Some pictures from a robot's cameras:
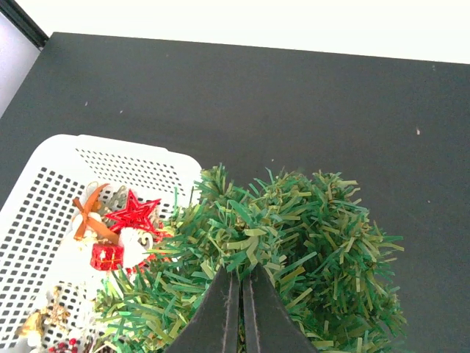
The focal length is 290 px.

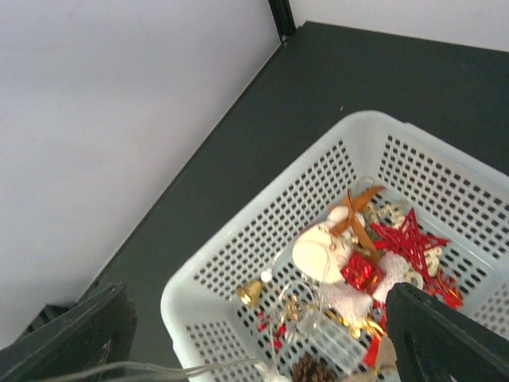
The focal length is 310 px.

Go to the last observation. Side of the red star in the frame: right.
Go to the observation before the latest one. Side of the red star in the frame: left.
